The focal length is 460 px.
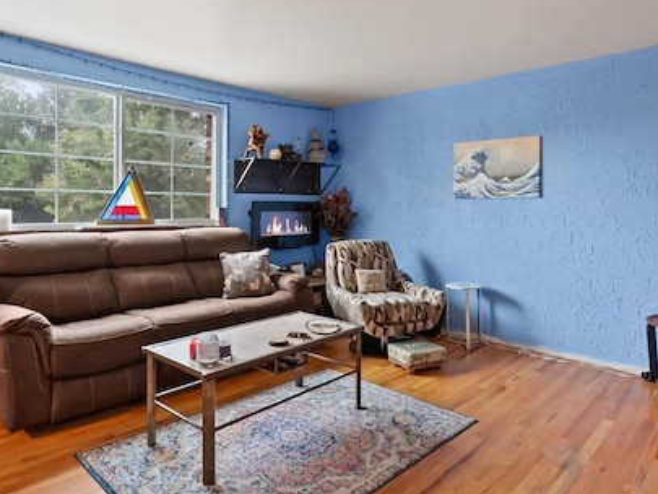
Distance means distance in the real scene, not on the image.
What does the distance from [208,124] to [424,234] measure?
2.38m

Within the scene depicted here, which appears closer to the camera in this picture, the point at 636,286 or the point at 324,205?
the point at 636,286

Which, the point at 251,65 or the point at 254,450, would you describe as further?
the point at 251,65

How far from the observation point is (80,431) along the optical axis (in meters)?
2.68

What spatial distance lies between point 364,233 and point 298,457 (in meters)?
3.10

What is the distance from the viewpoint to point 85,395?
2.78 meters

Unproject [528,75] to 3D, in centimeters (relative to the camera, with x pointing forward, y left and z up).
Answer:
(373, -170, 145)

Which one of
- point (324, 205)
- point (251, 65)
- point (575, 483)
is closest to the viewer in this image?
point (575, 483)

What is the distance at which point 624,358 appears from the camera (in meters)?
3.37

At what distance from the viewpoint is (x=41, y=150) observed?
360 cm

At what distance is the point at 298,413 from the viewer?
2.81 meters

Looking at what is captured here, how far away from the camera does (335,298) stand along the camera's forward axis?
4.14 metres

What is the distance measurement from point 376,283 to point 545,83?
2.21 metres

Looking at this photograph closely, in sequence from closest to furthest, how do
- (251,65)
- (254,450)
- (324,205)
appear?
(254,450) → (251,65) → (324,205)

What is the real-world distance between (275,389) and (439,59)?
2.71m

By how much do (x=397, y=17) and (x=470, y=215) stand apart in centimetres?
205

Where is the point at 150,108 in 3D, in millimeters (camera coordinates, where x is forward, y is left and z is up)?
(4114, 1542, 1221)

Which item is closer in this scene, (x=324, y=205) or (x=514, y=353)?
(x=514, y=353)

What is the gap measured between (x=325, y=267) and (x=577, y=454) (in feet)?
9.43

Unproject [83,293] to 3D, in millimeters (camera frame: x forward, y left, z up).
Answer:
(3309, 1650, -304)

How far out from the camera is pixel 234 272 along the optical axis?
387 cm

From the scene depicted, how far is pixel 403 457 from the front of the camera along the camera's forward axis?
2281 millimetres

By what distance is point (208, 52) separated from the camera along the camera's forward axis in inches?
138
